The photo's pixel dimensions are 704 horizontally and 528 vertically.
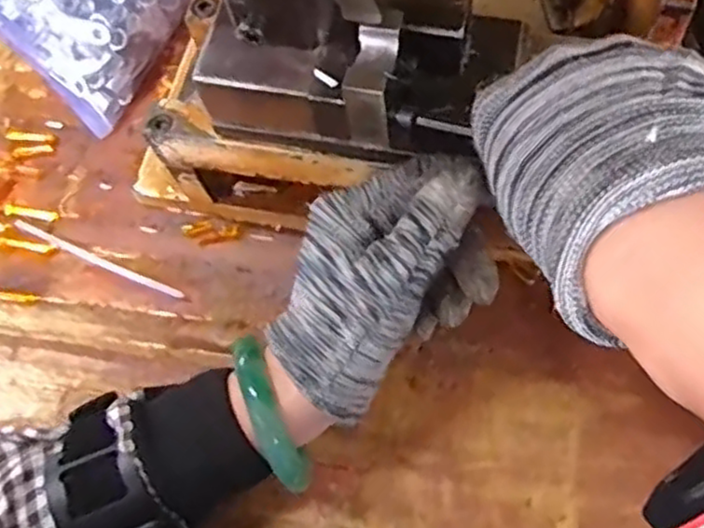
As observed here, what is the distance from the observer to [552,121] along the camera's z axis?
0.651ft

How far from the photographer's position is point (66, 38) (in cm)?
42.2

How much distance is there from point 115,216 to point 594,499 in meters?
0.29

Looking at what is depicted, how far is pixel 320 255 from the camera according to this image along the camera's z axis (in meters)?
0.29

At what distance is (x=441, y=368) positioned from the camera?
0.36 meters

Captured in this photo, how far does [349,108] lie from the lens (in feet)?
0.93

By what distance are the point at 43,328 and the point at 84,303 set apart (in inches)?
0.94

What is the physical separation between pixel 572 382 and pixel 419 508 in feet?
0.32

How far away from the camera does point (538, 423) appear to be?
0.35 meters

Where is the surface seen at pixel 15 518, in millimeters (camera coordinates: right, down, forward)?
(-128, 97, 296)

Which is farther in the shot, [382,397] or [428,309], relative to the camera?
[382,397]

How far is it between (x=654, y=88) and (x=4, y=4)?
1.279 feet

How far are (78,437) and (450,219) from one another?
176 mm

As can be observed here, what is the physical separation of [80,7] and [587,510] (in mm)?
382

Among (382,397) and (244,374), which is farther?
(382,397)

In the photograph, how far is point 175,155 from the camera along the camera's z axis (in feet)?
1.14

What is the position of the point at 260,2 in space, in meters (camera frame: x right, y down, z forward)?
(-0.027, -0.081, 0.221)

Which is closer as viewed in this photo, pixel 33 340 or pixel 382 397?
pixel 382 397

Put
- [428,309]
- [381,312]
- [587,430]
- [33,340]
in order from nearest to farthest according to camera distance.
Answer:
1. [381,312]
2. [428,309]
3. [587,430]
4. [33,340]

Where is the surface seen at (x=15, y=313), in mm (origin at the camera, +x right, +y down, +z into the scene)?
(-176, 25, 402)

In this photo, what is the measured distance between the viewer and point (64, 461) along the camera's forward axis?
30.3 cm

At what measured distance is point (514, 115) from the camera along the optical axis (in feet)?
0.68

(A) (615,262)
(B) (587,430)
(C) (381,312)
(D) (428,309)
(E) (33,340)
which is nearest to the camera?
(A) (615,262)
